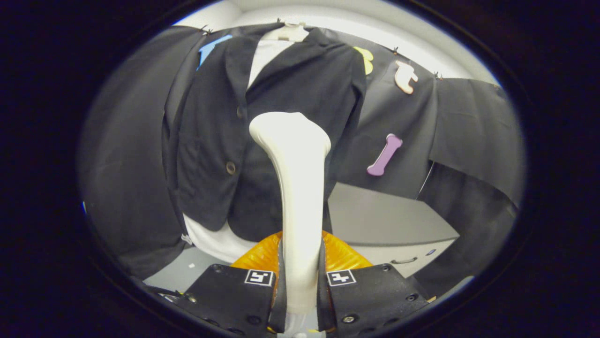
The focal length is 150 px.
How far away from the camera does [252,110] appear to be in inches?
9.96

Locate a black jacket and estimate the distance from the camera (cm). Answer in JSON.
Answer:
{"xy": [211, 141], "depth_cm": 26.5}

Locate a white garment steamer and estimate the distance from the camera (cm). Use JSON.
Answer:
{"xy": [297, 188], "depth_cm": 11.8}

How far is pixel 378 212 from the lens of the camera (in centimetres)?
39.4

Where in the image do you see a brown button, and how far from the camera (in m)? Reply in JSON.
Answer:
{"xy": [230, 167], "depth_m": 0.275}

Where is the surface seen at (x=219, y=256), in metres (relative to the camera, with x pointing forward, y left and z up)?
(0.364, 0.266, -0.293)

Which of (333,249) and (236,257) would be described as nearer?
(333,249)

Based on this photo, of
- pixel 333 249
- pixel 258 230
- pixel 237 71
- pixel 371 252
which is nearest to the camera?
pixel 333 249

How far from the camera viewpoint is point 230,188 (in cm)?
28.1

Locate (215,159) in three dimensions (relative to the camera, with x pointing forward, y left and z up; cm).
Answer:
(27.5, 17.9, 3.6)

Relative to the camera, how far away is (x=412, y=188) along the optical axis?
856mm

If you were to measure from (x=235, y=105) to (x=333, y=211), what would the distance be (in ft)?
1.11

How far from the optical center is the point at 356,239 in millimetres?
265

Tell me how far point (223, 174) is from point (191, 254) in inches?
55.02

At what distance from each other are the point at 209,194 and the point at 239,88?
25.7 centimetres

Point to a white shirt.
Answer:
(265, 56)

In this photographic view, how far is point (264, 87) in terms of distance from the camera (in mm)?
236

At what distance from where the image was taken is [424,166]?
0.79m

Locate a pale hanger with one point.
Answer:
(290, 32)

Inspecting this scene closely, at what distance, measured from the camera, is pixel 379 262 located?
28.8 centimetres

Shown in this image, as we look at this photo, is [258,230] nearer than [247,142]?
No

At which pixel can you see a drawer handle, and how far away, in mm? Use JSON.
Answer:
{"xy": [405, 261], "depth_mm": 294}

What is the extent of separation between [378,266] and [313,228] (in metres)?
0.06
